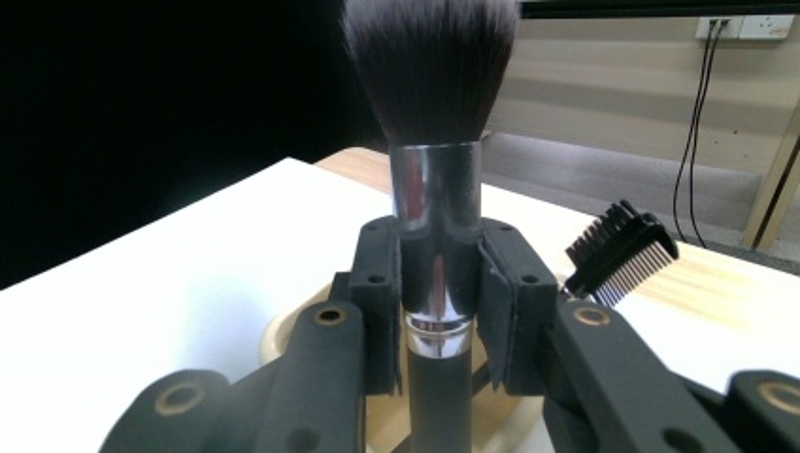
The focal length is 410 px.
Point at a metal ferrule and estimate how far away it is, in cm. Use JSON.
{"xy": [434, 170], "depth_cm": 8.1}
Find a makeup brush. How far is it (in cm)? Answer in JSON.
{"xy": [429, 46], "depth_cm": 7.2}
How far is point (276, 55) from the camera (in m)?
0.81
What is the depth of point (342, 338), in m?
0.07
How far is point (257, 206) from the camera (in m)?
0.43
